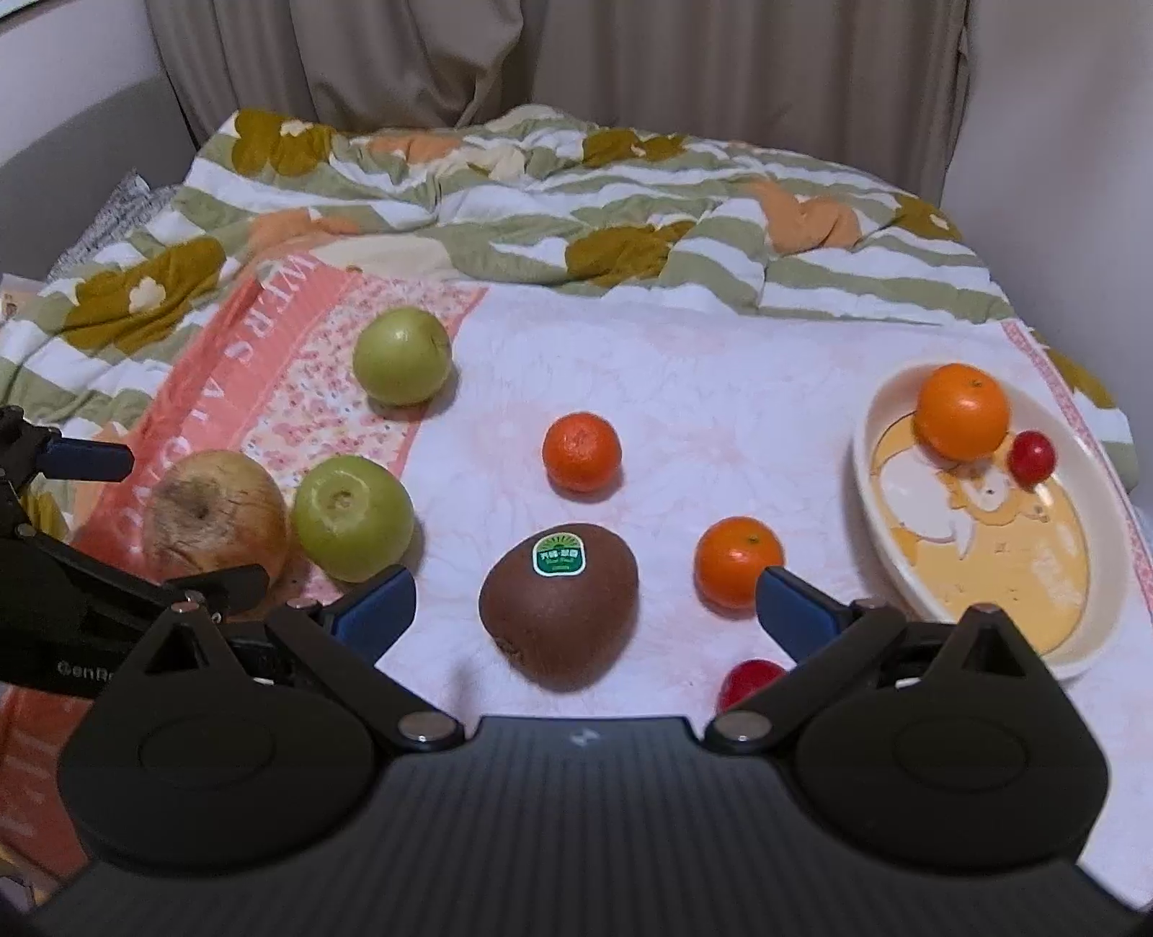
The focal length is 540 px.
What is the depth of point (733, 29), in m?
0.986
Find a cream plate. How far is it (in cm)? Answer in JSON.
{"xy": [963, 518], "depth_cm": 23.5}
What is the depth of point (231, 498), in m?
0.188
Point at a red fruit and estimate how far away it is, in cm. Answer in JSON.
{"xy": [746, 678], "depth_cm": 17.5}
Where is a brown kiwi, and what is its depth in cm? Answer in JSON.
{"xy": [558, 600], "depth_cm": 18.1}
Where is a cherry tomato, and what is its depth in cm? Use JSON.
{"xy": [1030, 463], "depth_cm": 23.6}
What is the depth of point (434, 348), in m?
0.276
